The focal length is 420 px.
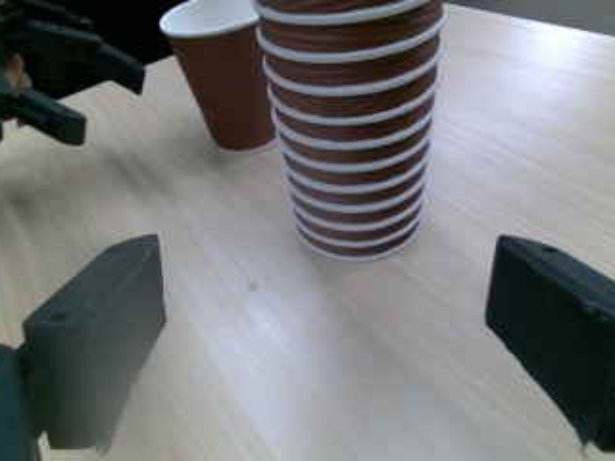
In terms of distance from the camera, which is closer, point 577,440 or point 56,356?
point 56,356

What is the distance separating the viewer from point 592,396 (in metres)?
0.070

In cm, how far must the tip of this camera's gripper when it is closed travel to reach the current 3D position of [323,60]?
9.7

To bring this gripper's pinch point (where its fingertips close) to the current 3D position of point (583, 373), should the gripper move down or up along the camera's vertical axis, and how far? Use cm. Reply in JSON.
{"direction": "down", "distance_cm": 1.8}

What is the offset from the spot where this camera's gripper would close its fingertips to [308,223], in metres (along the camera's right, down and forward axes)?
(-0.003, -0.010, 0.138)

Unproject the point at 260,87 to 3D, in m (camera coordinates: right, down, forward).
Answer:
(-0.037, -0.111, 0.323)

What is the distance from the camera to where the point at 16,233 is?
1.036 ft

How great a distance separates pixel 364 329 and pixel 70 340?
0.581 feet

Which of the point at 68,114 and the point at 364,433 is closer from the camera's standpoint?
the point at 364,433

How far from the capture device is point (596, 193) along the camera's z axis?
0.916 ft

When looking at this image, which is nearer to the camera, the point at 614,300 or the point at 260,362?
the point at 614,300

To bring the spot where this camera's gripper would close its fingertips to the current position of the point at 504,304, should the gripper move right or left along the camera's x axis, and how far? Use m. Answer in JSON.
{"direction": "right", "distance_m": 0.039}

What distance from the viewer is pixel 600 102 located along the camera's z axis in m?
0.350

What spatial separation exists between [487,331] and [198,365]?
5.90 inches

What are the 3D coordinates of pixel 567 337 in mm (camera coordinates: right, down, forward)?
(45, 18, 74)

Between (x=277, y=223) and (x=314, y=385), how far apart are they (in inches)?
4.70

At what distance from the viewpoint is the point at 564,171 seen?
29.6 centimetres

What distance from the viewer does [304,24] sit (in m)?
0.165

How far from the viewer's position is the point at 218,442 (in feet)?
0.621

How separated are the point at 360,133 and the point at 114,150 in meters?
0.284

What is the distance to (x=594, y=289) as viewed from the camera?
0.072 m

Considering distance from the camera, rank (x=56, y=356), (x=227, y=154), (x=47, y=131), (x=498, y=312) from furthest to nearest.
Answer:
(x=227, y=154)
(x=47, y=131)
(x=498, y=312)
(x=56, y=356)

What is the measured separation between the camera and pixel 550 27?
1.502 ft

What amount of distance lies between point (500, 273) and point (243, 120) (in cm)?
27.9

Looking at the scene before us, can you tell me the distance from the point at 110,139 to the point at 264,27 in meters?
0.281

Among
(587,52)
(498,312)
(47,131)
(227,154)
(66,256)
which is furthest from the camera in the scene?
(587,52)

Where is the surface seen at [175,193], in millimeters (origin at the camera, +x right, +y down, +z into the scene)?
(-105, -30, 328)
